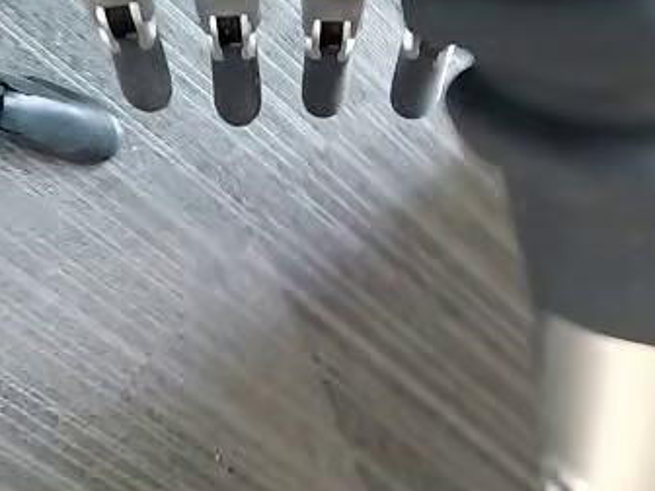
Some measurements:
which one is more distant the spot at (96, 476) or the spot at (131, 2) -> the spot at (96, 476)
Range to the spot at (137, 180)? -> 0.627 meters
In this image, is the spot at (353, 439) over 0.5 meters away from the camera? True or false? -> true
How far does the camera sit from the spot at (184, 260)? -> 0.654 meters
At what distance from the camera does the spot at (293, 447) appear? -> 0.723 meters
quick q: the spot at (127, 314) under 1 meter from the cam? True or false? -> true
distance from the spot at (127, 314) to the spot at (184, 260)? -> 0.085 meters
